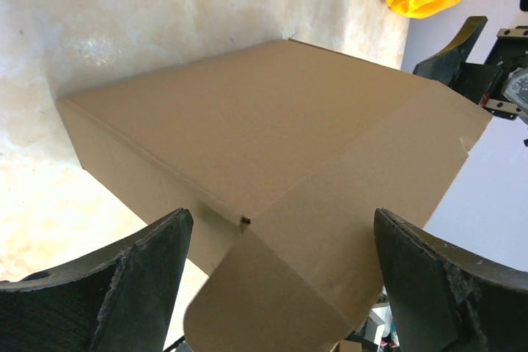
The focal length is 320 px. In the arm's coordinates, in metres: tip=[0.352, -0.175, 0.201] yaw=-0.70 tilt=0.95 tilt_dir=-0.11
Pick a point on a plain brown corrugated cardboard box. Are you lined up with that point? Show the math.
Plain brown corrugated cardboard box: pixel (281, 136)
Where the gripper would land if lowered vertically: (281, 217)
Offset right in the picture ≈ 0.036 m
Offset up in the picture ≈ 0.026 m
Picture right, in the arm's axes = (cos(yaw), sin(yaw)) = (cos(-0.70), sin(-0.70)) = (0.765, -0.644)
Picture up, in the arm's axes = (-sin(yaw), cos(yaw)) = (0.644, 0.765)
Move = offset right * picture right + offset up * picture up = 0.036 * (0.765, -0.644) + 0.026 * (0.644, 0.765) = (0.044, -0.003) m
Target = tip + move = (0.352, -0.175) + (0.044, -0.003) = (0.396, -0.178) m
Distance to move = sqrt(0.044^2 + (-0.003)^2) = 0.044 m
Lined up (within 0.02 m)? 0.044 >= 0.02, so no
